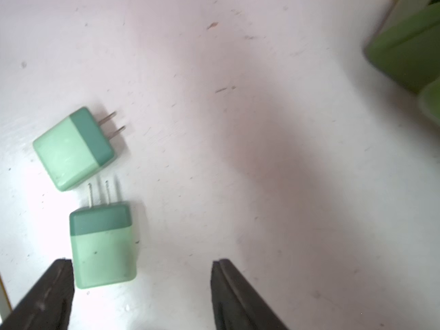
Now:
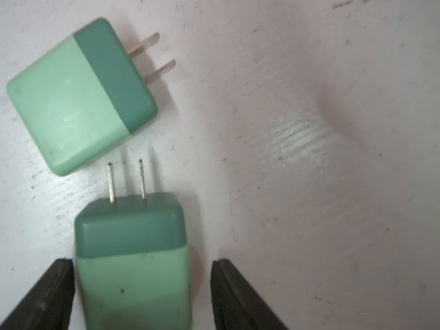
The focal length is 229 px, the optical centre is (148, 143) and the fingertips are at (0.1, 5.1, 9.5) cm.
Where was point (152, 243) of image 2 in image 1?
[112, 225]
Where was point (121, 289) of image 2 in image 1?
[95, 252]
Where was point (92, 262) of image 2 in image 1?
[79, 237]
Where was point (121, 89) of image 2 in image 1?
[94, 143]
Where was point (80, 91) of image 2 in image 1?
[73, 145]
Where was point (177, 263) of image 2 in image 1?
[126, 235]
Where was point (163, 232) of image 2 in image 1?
[118, 219]
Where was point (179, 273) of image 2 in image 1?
[126, 241]
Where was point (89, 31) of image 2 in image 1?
[77, 114]
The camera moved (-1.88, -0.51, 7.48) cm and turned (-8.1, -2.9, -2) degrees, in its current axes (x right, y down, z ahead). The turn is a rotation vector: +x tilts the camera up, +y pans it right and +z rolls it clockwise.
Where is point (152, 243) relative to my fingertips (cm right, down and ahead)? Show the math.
Same point in image 1: (112, 225)
Lens distortion: small
Corrected for the turn = (112, 225) rotated by (8.1, 2.9, 2) degrees = (123, 189)
Parallax in y = 189 - 243 = -54 px
Pixels from centre = 189 - 143 = 46 px
Depth = (focal length * move down - pixels from centre * move ahead) / parallax = (229 * (-0.51) - 46 * 7.48) / (-54) = (-116.79 - 344.08) / (-54) = -460.87 / (-54) = 8.5 cm
Right of the camera ≈ 0.1 cm
Down from the camera ≈ 3.5 cm
From the fingertips = (right, down, depth) - fingertips = (0.1, 3.5, 8.5) - (0.1, 5.1, 9.5) = (0.0, -1.6, -1.0) cm
If I closed now, would that point be between the fingertips? no
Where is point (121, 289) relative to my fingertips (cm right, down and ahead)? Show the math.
Same point in image 1: (95, 252)
Lens distortion: small
Corrected for the turn = (95, 252) rotated by (8.1, 2.9, 2) degrees = (107, 212)
Parallax in y = 212 - 289 = -77 px
Pixels from centre = 212 - 143 = 69 px
Depth = (focal length * move down - pixels from centre * move ahead) / parallax = (229 * (-0.51) - 69 * 7.48) / (-77) = (-116.79 - 516.12) / (-77) = -632.91 / (-77) = 8.2 cm
Right of the camera ≈ -1.0 cm
Down from the camera ≈ 4.9 cm
From the fingertips = (right, down, depth) - fingertips = (-1.0, 4.9, 8.2) - (0.1, 5.1, 9.5) = (-1.1, -0.2, -1.3) cm
If I closed now, would that point be between the fingertips? yes
